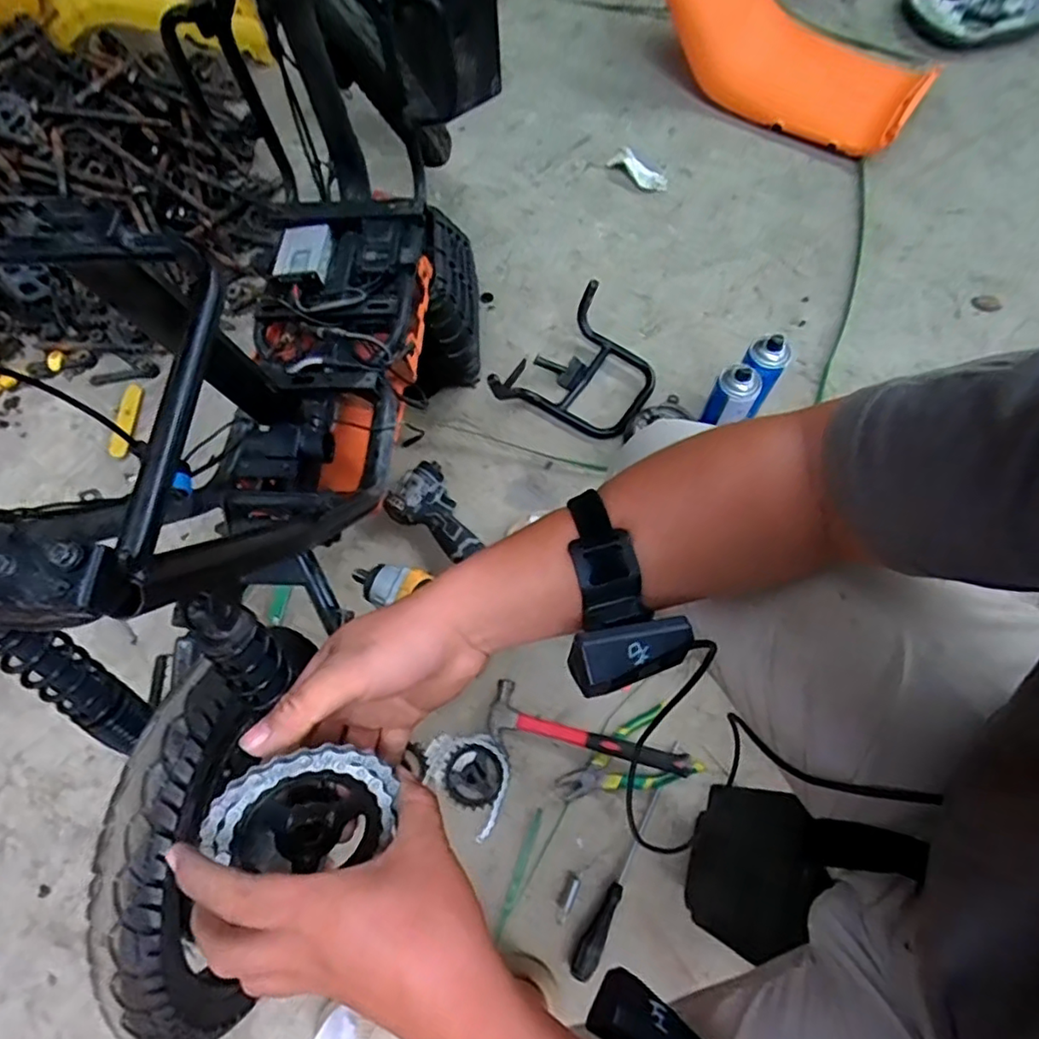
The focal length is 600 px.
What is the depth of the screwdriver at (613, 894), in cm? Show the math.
Edges: (652, 789), (580, 981)
True span parallel to the image plane ~ 26.4 cm
Apparent span = sqrt((652 - 580)**2 + (981 - 789)**2) = 205 px
Distance from the camera = focal length * true span / apparent span = 600 * 26.4 / 205 = 77.3 cm
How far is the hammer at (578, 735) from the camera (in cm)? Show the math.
Edges: (489, 710), (689, 757)
True span parallel to the image plane ~ 27.8 cm
Apparent span = sqrt((689 - 489)**2 + (757 - 710)**2) = 205 px
Distance from the camera = focal length * true span / apparent span = 600 * 27.8 / 205 = 81.4 cm
